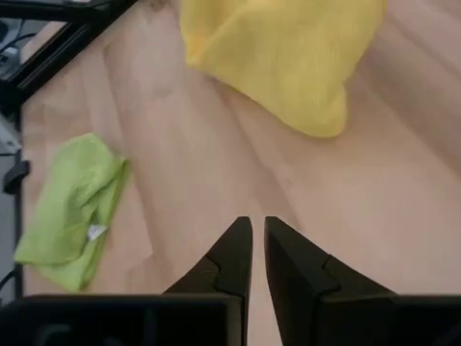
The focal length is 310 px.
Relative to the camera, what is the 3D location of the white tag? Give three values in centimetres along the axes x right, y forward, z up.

(-14.8, 33.9, -6.0)

